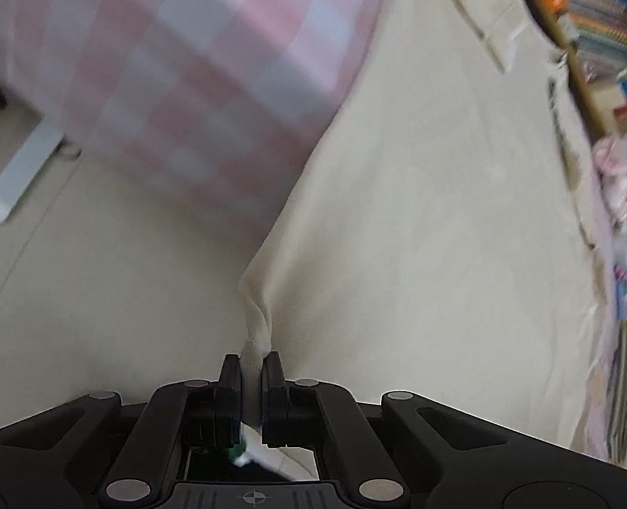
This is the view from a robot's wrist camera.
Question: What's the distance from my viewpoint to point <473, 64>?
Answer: I'd estimate 29.1 centimetres.

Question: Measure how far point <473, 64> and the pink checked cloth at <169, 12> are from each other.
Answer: Straight line: 23.9 centimetres.

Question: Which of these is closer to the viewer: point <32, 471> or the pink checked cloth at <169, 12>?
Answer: Point <32, 471> is nearer the lens.

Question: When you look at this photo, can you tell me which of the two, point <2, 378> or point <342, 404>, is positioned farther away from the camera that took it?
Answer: Point <2, 378> lies farther out.

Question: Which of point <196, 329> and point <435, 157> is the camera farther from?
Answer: Point <196, 329> is further away.

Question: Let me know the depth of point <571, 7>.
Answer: Roughly 59.3 centimetres.

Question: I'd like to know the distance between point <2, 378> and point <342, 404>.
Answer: Just about 71.6 centimetres.

